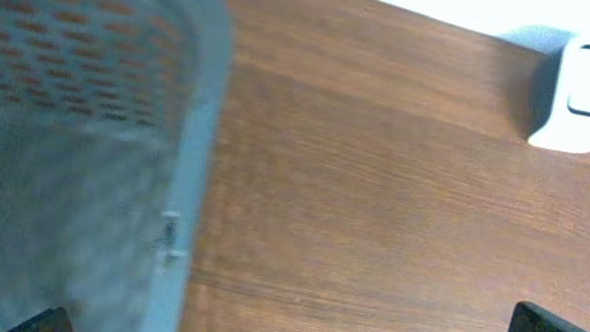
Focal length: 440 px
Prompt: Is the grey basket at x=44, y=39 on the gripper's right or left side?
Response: Left.

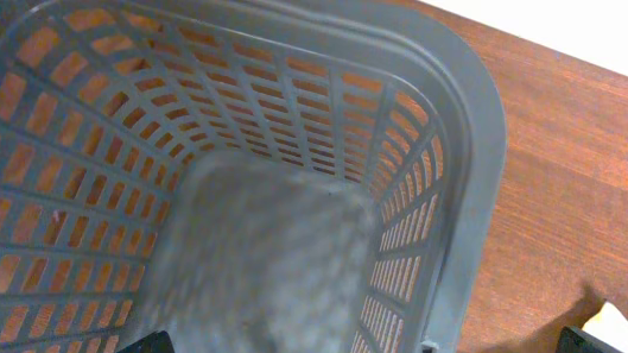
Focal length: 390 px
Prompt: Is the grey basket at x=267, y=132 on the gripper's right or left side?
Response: Left.

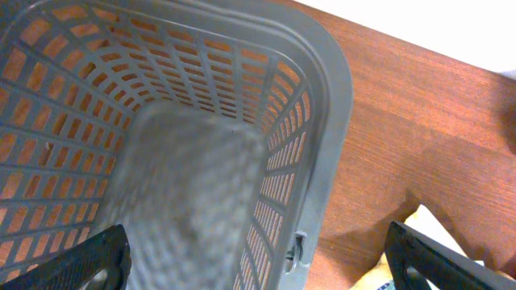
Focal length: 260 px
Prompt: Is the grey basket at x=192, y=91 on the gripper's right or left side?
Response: Left.

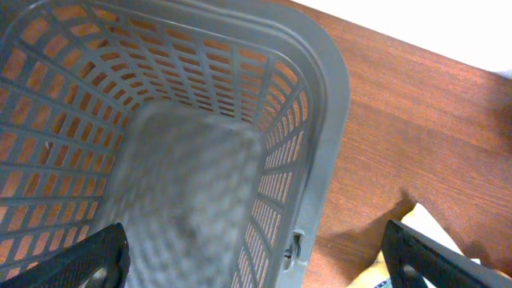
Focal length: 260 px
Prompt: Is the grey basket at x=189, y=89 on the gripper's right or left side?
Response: Left.

